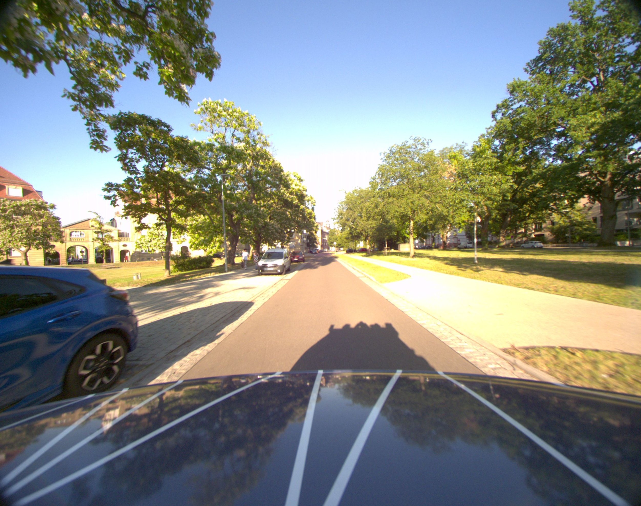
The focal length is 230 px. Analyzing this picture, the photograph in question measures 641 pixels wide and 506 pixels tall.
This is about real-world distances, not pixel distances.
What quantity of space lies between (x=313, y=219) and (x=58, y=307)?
157ft

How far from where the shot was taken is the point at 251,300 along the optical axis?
27.1 feet

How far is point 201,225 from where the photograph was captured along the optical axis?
23.3 meters

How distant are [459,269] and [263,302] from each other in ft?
34.5

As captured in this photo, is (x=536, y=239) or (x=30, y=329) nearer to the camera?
(x=30, y=329)

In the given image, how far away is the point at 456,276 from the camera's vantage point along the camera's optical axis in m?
11.2

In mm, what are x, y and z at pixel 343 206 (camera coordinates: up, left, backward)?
(8222, -3948, -41197)

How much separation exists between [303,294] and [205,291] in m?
4.29

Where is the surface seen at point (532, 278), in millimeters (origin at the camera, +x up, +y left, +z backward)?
(-936, -7823, -8580)

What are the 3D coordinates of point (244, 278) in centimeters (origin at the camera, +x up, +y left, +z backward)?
(-154, 470, -1431)

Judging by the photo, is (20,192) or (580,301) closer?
(580,301)

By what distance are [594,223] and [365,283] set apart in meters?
59.9

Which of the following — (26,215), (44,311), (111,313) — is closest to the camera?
(44,311)

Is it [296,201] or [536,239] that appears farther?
[536,239]

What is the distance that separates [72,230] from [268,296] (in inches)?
2880

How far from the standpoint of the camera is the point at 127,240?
61.5 meters

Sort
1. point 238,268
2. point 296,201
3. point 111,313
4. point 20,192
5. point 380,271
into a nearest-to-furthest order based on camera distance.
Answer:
point 111,313 → point 380,271 → point 238,268 → point 296,201 → point 20,192

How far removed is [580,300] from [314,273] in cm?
1262

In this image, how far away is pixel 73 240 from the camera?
54776 mm

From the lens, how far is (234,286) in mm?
11207

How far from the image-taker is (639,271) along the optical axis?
8638mm

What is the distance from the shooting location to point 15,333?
2.04 m

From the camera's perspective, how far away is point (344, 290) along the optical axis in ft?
30.8
